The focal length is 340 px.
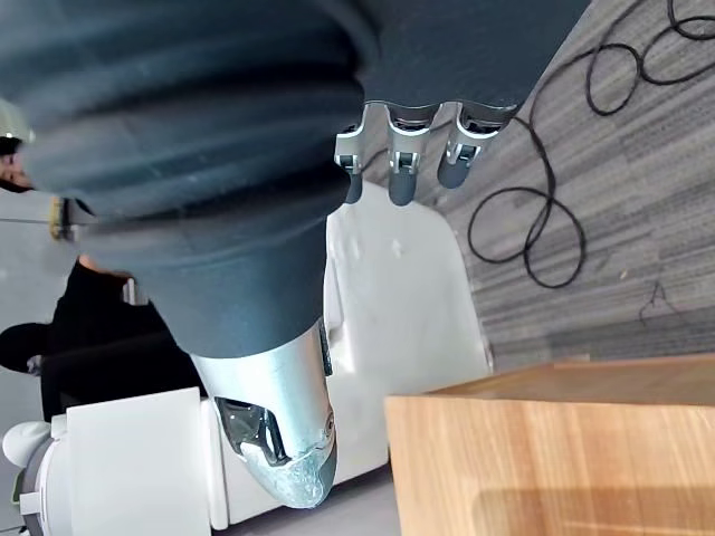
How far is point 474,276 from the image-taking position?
2.635ft

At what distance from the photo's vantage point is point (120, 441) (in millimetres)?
400

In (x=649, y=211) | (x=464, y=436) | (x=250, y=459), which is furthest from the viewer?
(x=649, y=211)

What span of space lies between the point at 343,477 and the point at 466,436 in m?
0.307

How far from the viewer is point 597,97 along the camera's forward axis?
57.4cm

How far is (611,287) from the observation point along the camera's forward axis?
0.565 m

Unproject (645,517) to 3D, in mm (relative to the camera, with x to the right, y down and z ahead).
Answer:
(151, 120, 169)

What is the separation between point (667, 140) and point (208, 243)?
697 millimetres

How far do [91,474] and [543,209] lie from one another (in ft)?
2.643

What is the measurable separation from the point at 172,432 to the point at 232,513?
12.6 cm

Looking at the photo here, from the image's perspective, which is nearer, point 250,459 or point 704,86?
point 250,459

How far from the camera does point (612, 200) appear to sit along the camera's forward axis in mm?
559

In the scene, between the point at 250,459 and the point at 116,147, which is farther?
the point at 250,459

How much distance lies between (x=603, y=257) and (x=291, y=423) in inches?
26.49

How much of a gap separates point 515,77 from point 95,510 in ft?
1.737

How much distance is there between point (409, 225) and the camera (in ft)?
2.486

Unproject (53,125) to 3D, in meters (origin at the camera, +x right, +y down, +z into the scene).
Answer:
(-0.034, -0.018, 0.039)

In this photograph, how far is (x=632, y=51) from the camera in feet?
1.720

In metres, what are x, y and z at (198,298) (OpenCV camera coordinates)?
(-0.023, 0.003, 0.051)

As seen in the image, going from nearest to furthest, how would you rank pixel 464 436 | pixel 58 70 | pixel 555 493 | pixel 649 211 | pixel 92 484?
pixel 58 70 < pixel 555 493 < pixel 464 436 < pixel 92 484 < pixel 649 211

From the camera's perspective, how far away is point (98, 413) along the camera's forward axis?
0.398 m

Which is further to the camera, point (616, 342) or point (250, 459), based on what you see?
point (616, 342)

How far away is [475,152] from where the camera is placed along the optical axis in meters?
0.166
